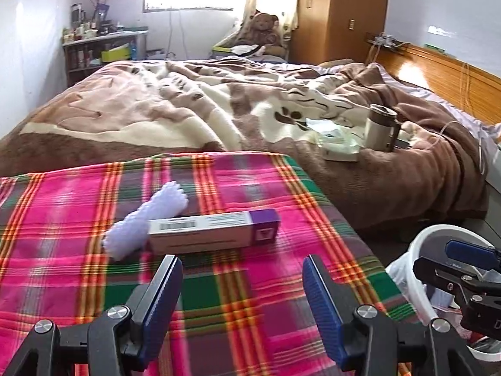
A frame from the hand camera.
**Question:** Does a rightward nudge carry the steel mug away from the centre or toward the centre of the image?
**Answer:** Away from the centre.

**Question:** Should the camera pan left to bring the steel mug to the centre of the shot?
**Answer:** No.

